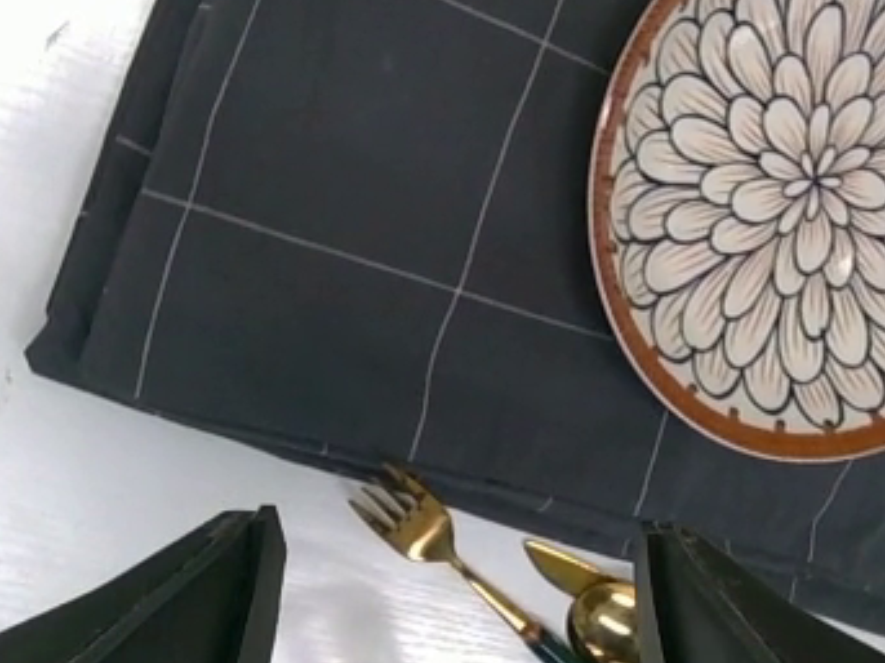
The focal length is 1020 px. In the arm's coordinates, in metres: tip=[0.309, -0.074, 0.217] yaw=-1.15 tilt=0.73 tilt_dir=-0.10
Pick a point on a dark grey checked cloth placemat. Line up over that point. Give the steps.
Dark grey checked cloth placemat: at (328, 264)
Going straight down, the gripper lands at: (226, 333)
Gap right in the picture ~ 0.035 m
Gap up in the picture ~ 0.019 m
Picture right, in the arm's axes = (cos(yaw), sin(yaw)) = (cos(-1.15), sin(-1.15)) = (0.408, -0.913)
Picture up, in the arm's axes = (-sin(yaw), cos(yaw)) = (0.913, 0.408)
Move = gap right * picture right + gap up * picture up = 0.035 * (0.408, -0.913) + 0.019 * (0.913, 0.408) = (0.032, -0.024) m
Goal = tip + move = (0.309, -0.074) + (0.032, -0.024) = (0.341, -0.098) m
Distance to move = sqrt(0.032**2 + (-0.024)**2) = 0.040 m
Lined up before moving (within 0.02 m)? 0.040 >= 0.02, so no
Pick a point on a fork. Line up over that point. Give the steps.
Fork: at (398, 506)
Going straight down, the gripper lands at: (226, 333)
Gap right in the picture ~ 0.059 m
Gap up in the picture ~ -0.069 m
Picture right, in the arm's axes = (cos(yaw), sin(yaw)) = (cos(-1.15), sin(-1.15)) = (0.408, -0.913)
Picture up, in the arm's axes = (-sin(yaw), cos(yaw)) = (0.913, 0.408)
Move = gap right * picture right + gap up * picture up = 0.059 * (0.408, -0.913) + (-0.069) * (0.913, 0.408) = (-0.039, -0.082) m
Goal = tip + move = (0.309, -0.074) + (-0.039, -0.082) = (0.270, -0.156) m
Distance to move = sqrt((-0.039)**2 + (-0.082)**2) = 0.091 m
Lined up before moving (within 0.02 m)? 0.091 >= 0.02, so no
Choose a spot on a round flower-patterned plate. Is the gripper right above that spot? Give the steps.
Round flower-patterned plate: at (850, 114)
Going straight down, the gripper lands at: (226, 333)
Gap right in the picture ~ 0.234 m
Gap up in the picture ~ 0.070 m
Picture right, in the arm's axes = (cos(yaw), sin(yaw)) = (cos(-1.15), sin(-1.15)) = (0.408, -0.913)
Picture up, in the arm's axes = (-sin(yaw), cos(yaw)) = (0.913, 0.408)
Move = gap right * picture right + gap up * picture up = 0.234 * (0.408, -0.913) + 0.070 * (0.913, 0.408) = (0.159, -0.185) m
Goal = tip + move = (0.309, -0.074) + (0.159, -0.185) = (0.468, -0.259) m
Distance to move = sqrt(0.159**2 + (-0.185)**2) = 0.244 m
Lined up (within 0.02 m)? 0.244 >= 0.02, so no
